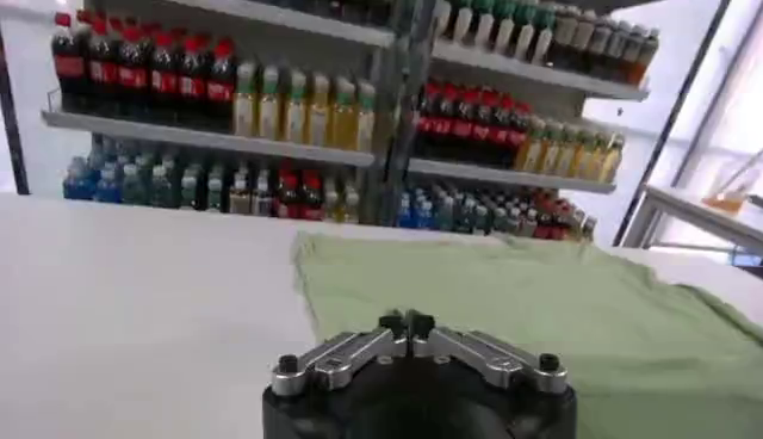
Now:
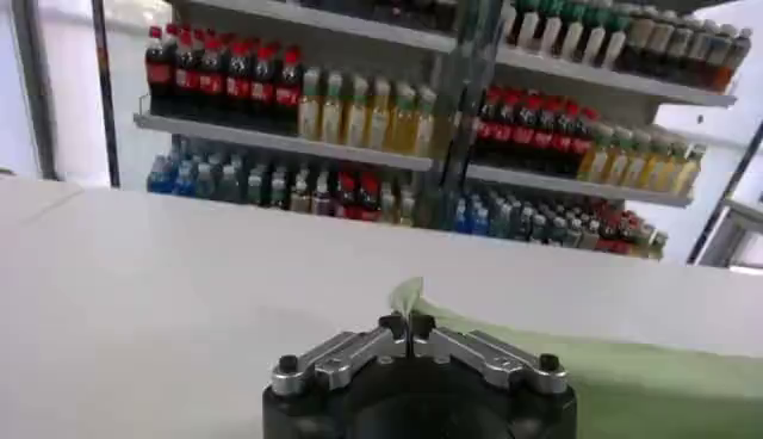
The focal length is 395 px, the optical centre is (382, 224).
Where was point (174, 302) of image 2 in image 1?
[87, 321]
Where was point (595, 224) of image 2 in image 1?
[532, 213]
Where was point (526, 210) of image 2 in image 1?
[468, 202]
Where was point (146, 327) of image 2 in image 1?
[49, 353]
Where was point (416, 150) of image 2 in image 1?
[358, 146]
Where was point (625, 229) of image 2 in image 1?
[559, 216]
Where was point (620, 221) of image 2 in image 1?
[555, 208]
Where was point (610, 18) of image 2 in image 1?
[538, 16]
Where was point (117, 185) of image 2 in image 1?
[25, 191]
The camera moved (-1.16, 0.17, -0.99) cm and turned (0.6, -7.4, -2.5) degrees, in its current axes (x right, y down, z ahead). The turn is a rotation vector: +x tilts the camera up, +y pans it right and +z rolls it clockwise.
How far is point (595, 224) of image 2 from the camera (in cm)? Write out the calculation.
Same point in image 1: (532, 213)
Lens distortion: small
Without the rotation = (532, 213) rotated by (-0.6, 7.4, 2.5) degrees = (594, 225)
Parallax in x = 594 - 595 = -1 px, too small to triangulate
Estimated depth: about 142.5 cm
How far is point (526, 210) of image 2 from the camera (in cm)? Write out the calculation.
Same point in image 1: (468, 202)
Lens distortion: small
Without the rotation = (468, 202) rotated by (-0.6, 7.4, 2.5) degrees = (524, 210)
Parallax in x = 524 - 526 = -2 px, too small to triangulate
Estimated depth: about 138.3 cm
